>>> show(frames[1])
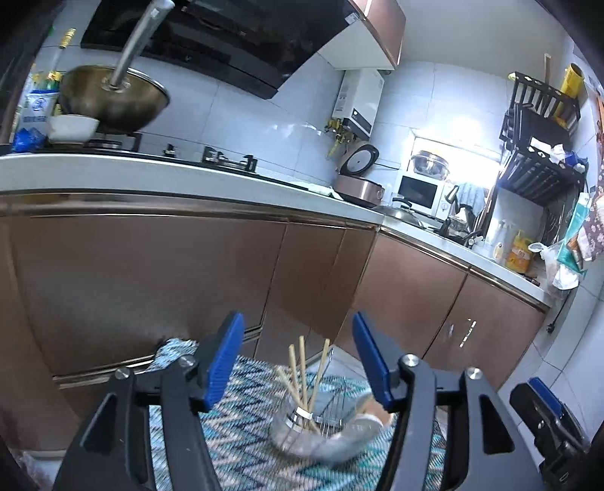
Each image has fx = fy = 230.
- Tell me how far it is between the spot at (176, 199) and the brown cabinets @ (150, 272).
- approximately 0.128m
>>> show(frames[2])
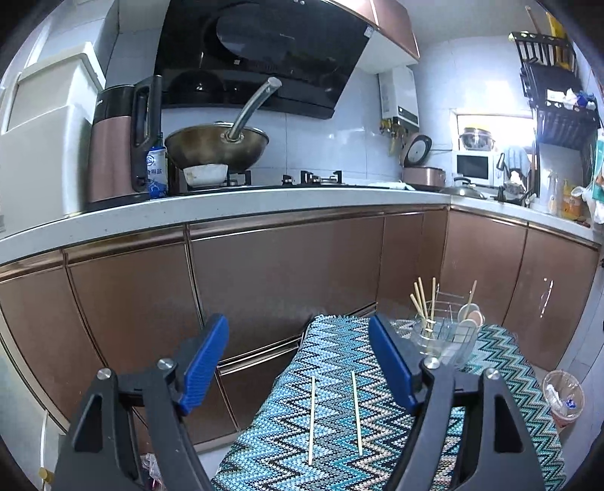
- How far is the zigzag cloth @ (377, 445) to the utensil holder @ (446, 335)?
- approximately 0.238m
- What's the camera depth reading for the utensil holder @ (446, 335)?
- approximately 0.359m
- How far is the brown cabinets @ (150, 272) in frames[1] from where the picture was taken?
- approximately 0.329m
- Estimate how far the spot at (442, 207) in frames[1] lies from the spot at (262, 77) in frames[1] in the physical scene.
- approximately 1.223m
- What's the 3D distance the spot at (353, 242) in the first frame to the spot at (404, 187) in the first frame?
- approximately 0.849m
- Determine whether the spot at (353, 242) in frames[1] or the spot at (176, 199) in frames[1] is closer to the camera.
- the spot at (176, 199) in frames[1]
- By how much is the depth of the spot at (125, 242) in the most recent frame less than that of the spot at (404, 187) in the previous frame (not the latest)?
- 1.078m
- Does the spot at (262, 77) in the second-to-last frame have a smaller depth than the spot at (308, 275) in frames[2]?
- no
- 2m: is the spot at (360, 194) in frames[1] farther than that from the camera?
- no
